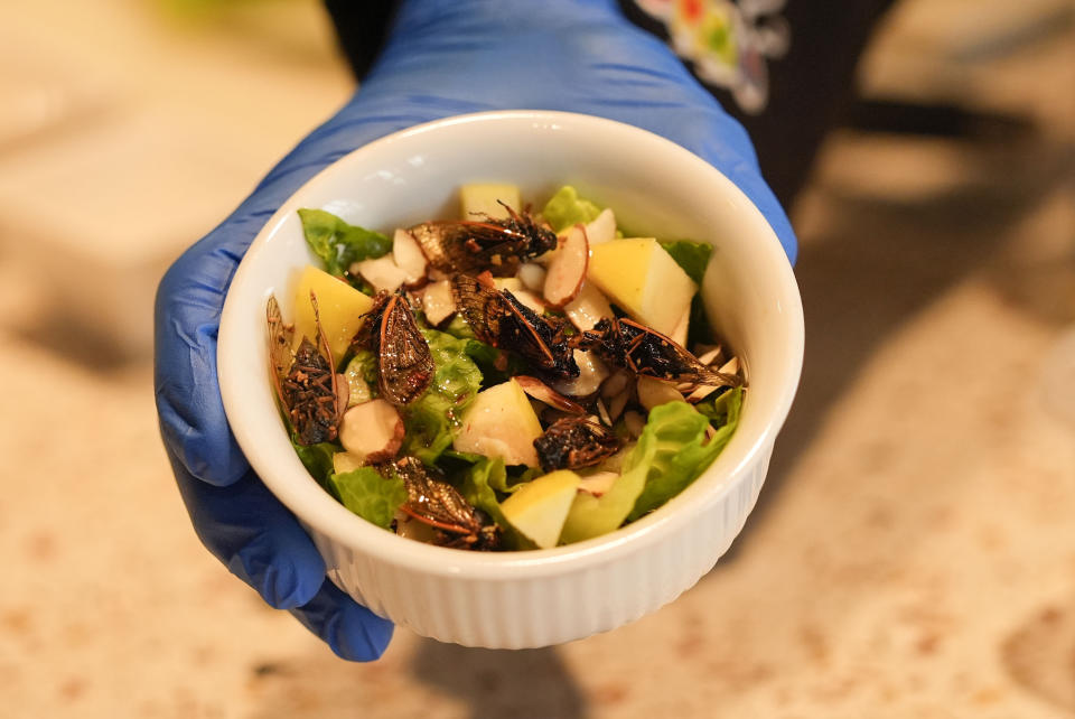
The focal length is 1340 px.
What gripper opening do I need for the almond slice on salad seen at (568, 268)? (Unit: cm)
0.7 cm
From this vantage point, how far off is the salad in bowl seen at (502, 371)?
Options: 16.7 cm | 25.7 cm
25.7 cm
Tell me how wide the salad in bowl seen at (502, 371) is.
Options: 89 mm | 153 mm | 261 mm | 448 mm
89 mm
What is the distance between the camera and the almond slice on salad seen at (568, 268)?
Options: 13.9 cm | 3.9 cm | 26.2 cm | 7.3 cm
26.2 cm
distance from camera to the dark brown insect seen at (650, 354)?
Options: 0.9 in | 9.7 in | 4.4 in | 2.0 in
9.7 in
